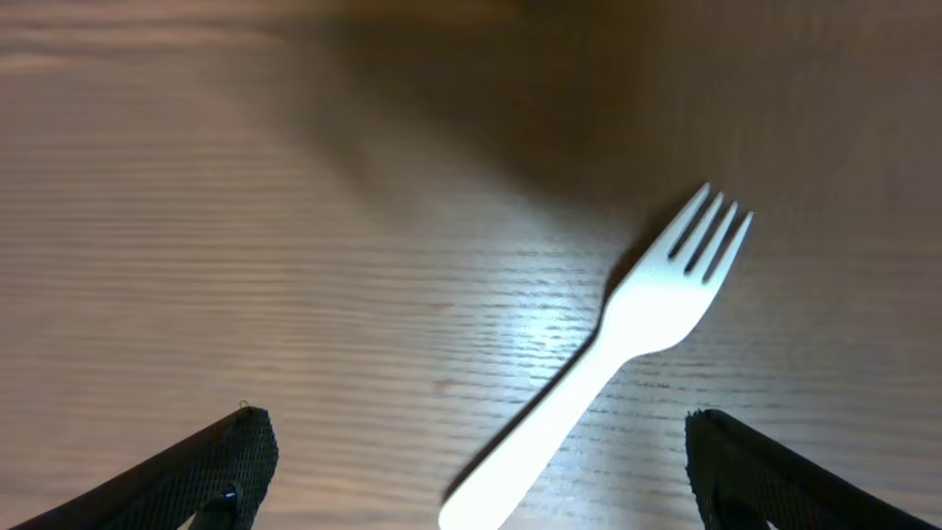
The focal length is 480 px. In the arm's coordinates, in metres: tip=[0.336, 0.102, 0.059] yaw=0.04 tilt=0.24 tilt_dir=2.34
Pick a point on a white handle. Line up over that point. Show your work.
White handle: at (479, 507)
Spot straight below the gripper: (505, 309)
Error right in the picture ≈ -0.008 m
Error up in the picture ≈ -0.085 m
Picture right, in the arm's axes = (cos(yaw), sin(yaw)) = (cos(0.04), sin(0.04)) = (0.999, 0.040)
Picture up, in the arm's axes = (-sin(yaw), cos(yaw)) = (-0.040, 0.999)
Move = error right · picture right + error up · picture up = -0.008 · (0.999, 0.040) + (-0.085) · (-0.040, 0.999) = (-0.005, -0.085) m
Target = tip + move = (0.336, 0.102) + (-0.005, -0.085) = (0.331, 0.017) m
Length of the move = √((-0.005)² + (-0.085)²) = 0.085 m
Lined up before moving (within 0.02 m)? 0.085 ≥ 0.02, so no
